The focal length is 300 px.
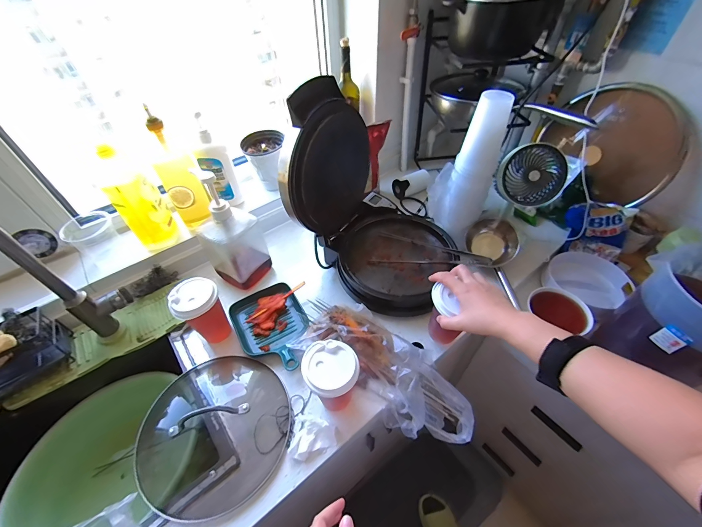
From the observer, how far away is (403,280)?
713mm

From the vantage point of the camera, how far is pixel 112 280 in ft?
2.361

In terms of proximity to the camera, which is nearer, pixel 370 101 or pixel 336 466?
pixel 370 101

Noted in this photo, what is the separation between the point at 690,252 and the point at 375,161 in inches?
29.64

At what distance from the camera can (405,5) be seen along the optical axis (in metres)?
0.758

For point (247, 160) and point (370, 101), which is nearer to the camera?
point (247, 160)

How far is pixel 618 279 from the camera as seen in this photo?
787 millimetres

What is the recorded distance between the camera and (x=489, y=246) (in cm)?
90.5

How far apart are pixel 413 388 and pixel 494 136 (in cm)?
51.8

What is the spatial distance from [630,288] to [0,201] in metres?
1.438

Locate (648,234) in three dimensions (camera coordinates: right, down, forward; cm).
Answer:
(79.3, -7.8, 81.2)

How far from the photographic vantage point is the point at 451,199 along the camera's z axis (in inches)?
28.89

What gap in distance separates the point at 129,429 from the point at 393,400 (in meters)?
0.683

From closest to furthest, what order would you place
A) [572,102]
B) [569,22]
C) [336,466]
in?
1. [569,22]
2. [572,102]
3. [336,466]

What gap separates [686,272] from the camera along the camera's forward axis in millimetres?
672

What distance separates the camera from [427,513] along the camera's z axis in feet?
3.594

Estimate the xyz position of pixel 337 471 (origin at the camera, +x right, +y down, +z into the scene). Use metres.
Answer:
(-0.051, 0.763, 1.120)

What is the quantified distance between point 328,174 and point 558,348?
0.531m

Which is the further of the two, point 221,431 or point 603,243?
point 603,243

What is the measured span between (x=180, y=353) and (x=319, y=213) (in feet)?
1.403

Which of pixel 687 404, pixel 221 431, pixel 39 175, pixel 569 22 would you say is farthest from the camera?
pixel 569 22

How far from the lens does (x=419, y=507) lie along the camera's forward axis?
3.634ft

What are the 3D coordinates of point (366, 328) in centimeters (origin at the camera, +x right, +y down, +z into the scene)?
(3.2, 13.2, 61.4)
